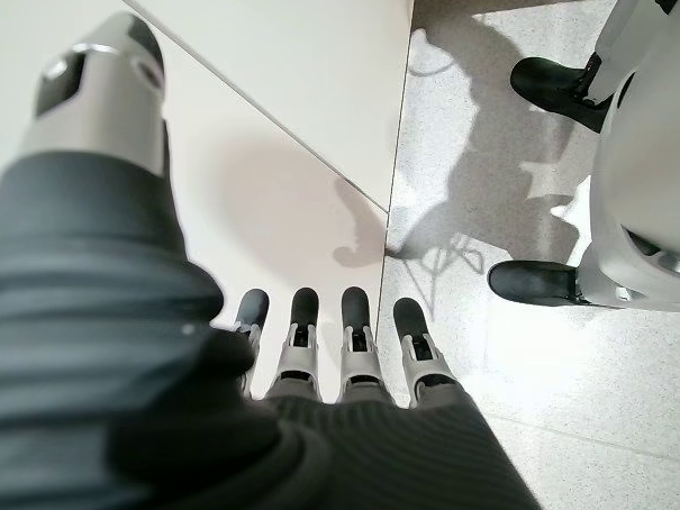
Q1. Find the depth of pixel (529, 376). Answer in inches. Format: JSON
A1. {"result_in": 23.9}

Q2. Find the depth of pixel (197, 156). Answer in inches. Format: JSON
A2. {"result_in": 7.7}

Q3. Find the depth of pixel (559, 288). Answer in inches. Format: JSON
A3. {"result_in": 22.4}

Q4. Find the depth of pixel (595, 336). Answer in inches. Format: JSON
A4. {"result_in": 23.5}

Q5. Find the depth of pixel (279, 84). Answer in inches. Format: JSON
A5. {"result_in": 10.3}

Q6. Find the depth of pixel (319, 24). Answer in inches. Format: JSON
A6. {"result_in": 12.2}

